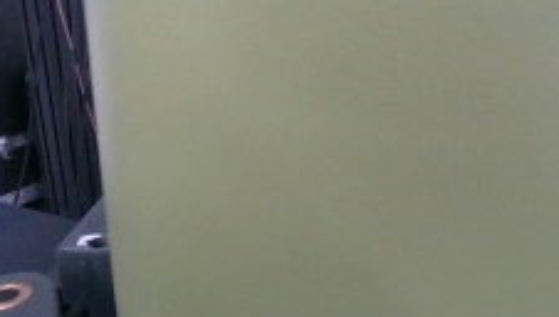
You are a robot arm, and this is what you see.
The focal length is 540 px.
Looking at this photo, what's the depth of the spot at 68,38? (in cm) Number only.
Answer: 116
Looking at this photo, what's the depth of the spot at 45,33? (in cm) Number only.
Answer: 113
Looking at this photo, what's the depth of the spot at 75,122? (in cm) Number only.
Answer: 128
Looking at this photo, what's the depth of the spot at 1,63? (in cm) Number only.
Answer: 180
